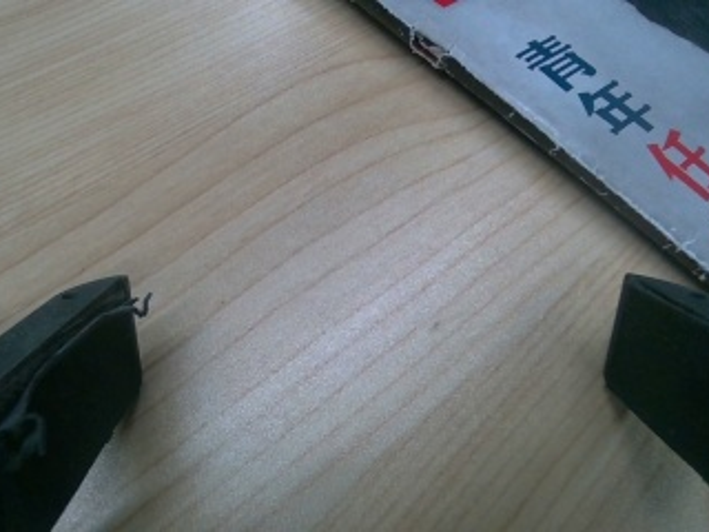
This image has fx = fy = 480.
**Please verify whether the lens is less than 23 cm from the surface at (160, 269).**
yes

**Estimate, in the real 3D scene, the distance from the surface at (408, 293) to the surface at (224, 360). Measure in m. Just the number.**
0.041

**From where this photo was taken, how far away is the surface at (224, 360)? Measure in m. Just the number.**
0.095

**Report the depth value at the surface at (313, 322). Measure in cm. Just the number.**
10.0

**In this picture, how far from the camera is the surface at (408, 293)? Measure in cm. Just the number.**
10.4

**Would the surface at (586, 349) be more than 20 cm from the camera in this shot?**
no

